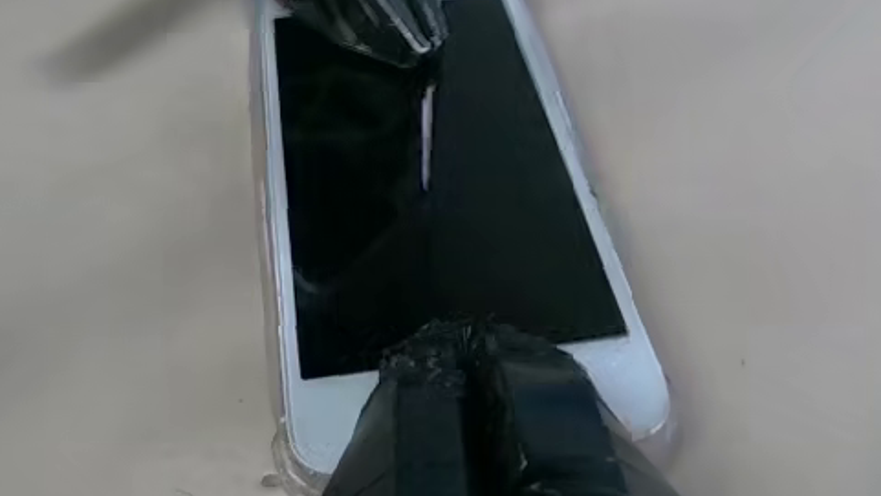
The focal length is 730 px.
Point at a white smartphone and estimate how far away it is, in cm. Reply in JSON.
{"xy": [517, 140], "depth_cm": 13.8}
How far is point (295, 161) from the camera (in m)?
0.14
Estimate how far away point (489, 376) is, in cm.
7.6
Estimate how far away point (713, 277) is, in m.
0.13
